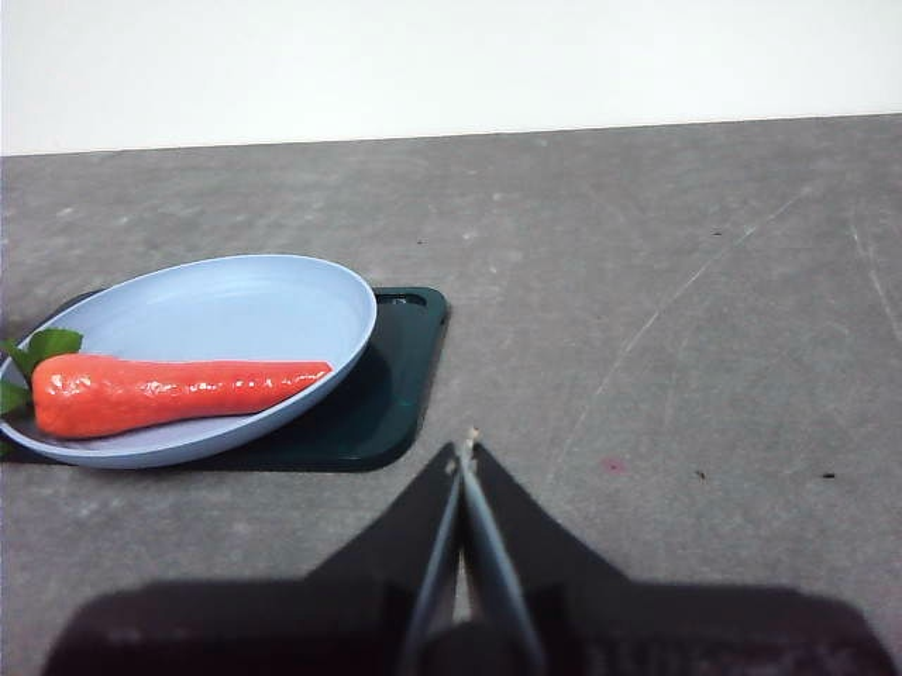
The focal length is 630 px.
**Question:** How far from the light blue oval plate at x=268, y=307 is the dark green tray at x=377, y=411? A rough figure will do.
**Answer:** 13 cm

